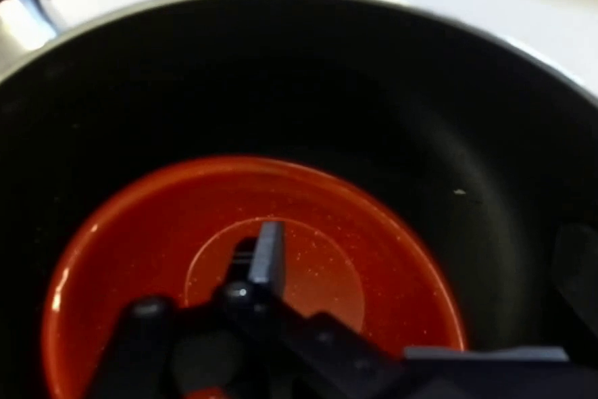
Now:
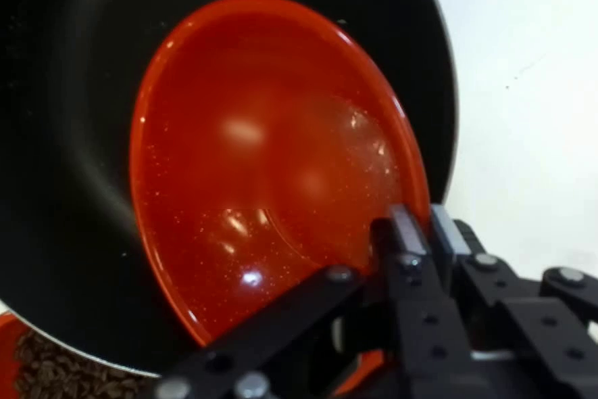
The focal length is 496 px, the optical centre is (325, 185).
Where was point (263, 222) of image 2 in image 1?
out of view
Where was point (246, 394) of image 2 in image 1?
on the gripper
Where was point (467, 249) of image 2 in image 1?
on the gripper
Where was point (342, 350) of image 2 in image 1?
on the gripper
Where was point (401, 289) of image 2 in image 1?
on the gripper
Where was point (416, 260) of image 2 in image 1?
on the gripper
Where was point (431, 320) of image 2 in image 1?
on the gripper
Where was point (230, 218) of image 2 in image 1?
out of view
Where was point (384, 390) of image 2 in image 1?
on the gripper
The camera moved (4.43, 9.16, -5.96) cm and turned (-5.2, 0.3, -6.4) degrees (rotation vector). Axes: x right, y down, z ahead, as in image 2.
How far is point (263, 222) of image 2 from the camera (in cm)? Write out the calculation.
Match in image 1: out of view, so can't triangulate
Depth ≈ 26.5 cm
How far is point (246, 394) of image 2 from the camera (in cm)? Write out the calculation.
Match in image 1: it moves with the camera, so can't triangulate
Depth ≈ 8.5 cm
